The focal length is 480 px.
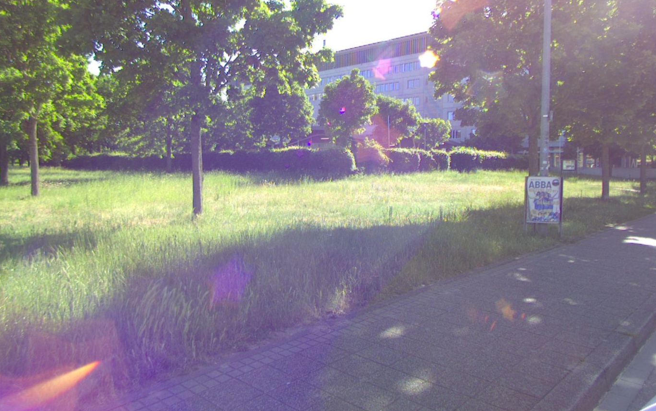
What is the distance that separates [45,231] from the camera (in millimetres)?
8198

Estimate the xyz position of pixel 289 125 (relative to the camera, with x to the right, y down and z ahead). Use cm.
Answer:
(-346, -684, 4196)

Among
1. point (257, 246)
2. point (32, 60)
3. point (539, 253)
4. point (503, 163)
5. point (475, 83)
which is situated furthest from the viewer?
point (503, 163)

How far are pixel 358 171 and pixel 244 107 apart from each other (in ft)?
55.7

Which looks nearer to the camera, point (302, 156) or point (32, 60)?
point (32, 60)

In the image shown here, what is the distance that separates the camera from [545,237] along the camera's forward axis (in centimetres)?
924

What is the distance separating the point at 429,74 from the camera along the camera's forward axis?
1442 centimetres

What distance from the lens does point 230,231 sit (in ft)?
25.7

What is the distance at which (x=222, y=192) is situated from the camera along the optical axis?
58.5 feet

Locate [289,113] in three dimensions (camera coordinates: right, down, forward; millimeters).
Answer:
(-3222, -7444, 39642)

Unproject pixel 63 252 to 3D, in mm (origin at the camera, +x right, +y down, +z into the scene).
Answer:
(-3595, 629, 6192)

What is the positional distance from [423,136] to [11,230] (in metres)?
42.7

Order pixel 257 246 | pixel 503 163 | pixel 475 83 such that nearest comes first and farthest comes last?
pixel 257 246 < pixel 475 83 < pixel 503 163

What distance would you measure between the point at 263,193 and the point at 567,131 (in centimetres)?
1254

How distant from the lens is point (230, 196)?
1765 centimetres

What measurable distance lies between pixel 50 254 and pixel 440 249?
17.9ft

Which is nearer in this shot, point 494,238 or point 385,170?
point 494,238

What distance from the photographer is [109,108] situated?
28205mm

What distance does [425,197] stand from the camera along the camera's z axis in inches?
802

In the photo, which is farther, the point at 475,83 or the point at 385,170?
the point at 385,170

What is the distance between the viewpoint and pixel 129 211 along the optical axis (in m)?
11.8

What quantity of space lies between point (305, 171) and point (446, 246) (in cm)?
2720

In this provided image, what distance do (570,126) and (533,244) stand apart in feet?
47.6
